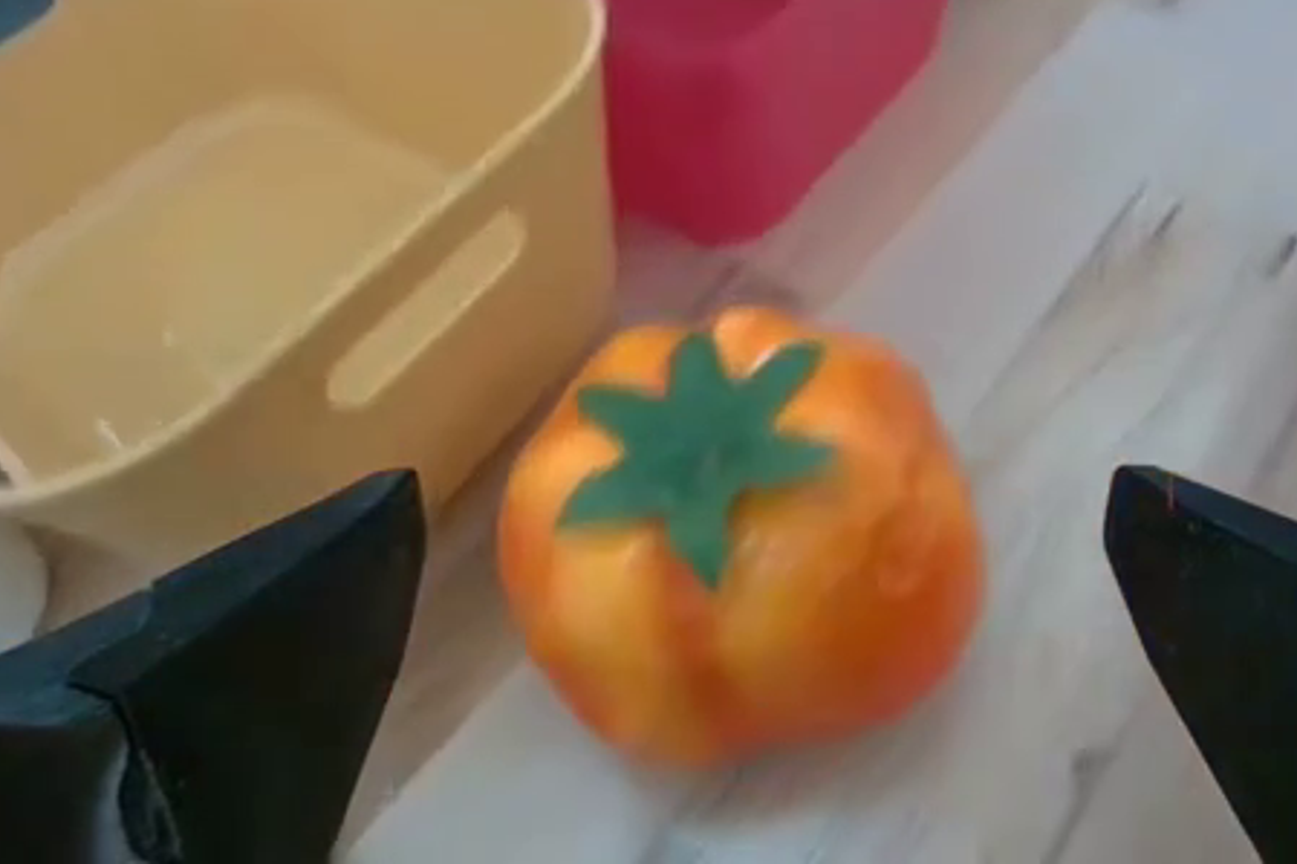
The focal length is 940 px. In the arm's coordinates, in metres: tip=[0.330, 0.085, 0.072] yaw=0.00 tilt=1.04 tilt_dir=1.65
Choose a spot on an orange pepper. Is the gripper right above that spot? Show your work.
Orange pepper: at (740, 533)
Spot straight below the gripper: (777, 608)
Offset right in the picture ≈ -0.004 m
Offset up in the picture ≈ 0.009 m
Picture right, in the arm's axes = (cos(yaw), sin(yaw)) = (cos(0.00), sin(0.00)) = (1.000, 0.000)
Picture up, in the arm's axes = (-sin(yaw), cos(yaw)) = (0.000, 1.000)
Move = offset right · picture right + offset up · picture up = -0.004 · (1.000, 0.000) + 0.009 · (0.000, 1.000) = (-0.004, 0.009) m
Target = tip + move = (0.330, 0.085) + (-0.004, 0.009) = (0.326, 0.094) m
Length of the move = √((-0.004)² + 0.009²) = 0.010 m
Lined up (within 0.02 m)? 0.010 < 0.02, so yes
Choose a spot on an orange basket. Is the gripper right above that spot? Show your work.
Orange basket: at (180, 258)
Spot straight below the gripper: (777, 608)
Offset right in the picture ≈ -0.169 m
Offset up in the picture ≈ 0.142 m
Picture right, in the arm's axes = (cos(yaw), sin(yaw)) = (cos(0.00), sin(0.00)) = (1.000, 0.000)
Picture up, in the arm's axes = (-sin(yaw), cos(yaw)) = (0.000, 1.000)
Move = offset right · picture right + offset up · picture up = -0.169 · (1.000, 0.000) + 0.142 · (0.000, 1.000) = (-0.169, 0.142) m
Target = tip + move = (0.330, 0.085) + (-0.169, 0.142) = (0.161, 0.227) m
Length of the move = √((-0.169)² + 0.142²) = 0.221 m
Lined up (within 0.02 m)? 0.221 ≥ 0.02, so no
